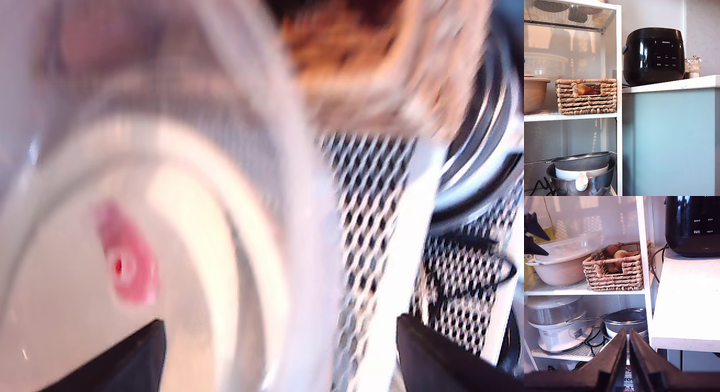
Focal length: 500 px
<question>Distance of the lid at (122, 228) from the lens?</question>
<answer>29.5 centimeters</answer>
<question>Compare the depth of pixel (215, 284) and pixel (47, 192). Which is farther?</question>
<answer>Pixel (47, 192)</answer>
<question>At what distance from the camera does pixel (347, 184) appear?</question>
<answer>32.7 centimeters</answer>
<question>If I drew a straight line from the lid at (122, 228) to pixel (477, 268), how long would it be?</question>
<answer>41.8 centimeters</answer>
<question>How far is pixel (453, 47) from where the picture was taken?</question>
<answer>24.4 centimeters</answer>
<question>Distance of pixel (231, 367) from the lens?</question>
<answer>20.9 centimeters</answer>
<question>Quick one: pixel (457, 6) or pixel (477, 268), which is farther out from the camera?</question>
<answer>Pixel (477, 268)</answer>
